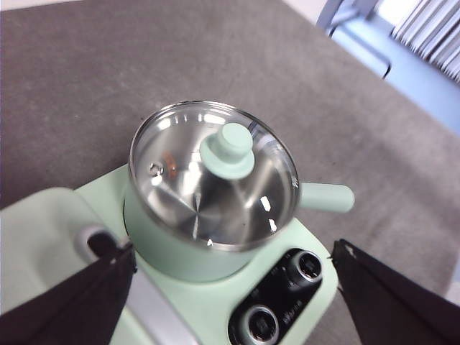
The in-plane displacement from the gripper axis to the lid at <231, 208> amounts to 5 millimetres to the left and 54 millimetres down.
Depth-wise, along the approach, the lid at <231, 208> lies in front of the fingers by 143 millimetres.
